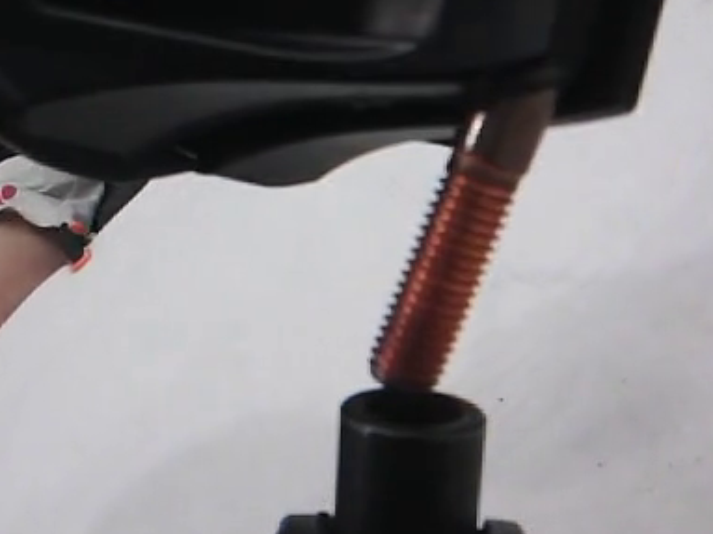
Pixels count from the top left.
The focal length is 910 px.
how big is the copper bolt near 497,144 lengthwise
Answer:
close to 3.6 centimetres
